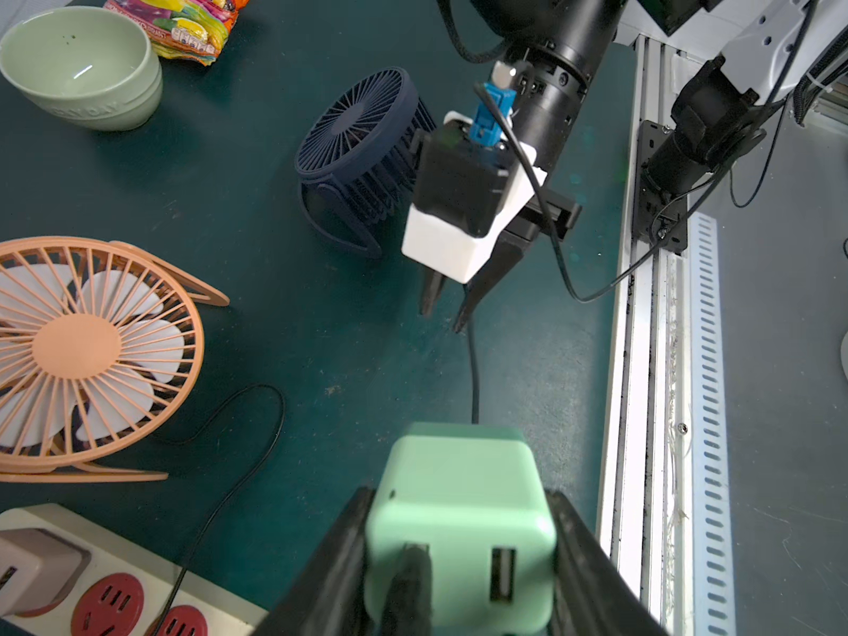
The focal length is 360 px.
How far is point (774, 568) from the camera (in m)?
0.33
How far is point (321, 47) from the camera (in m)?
0.46
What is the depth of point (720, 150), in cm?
38.2
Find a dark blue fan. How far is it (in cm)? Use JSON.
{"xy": [352, 162], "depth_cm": 27.8}
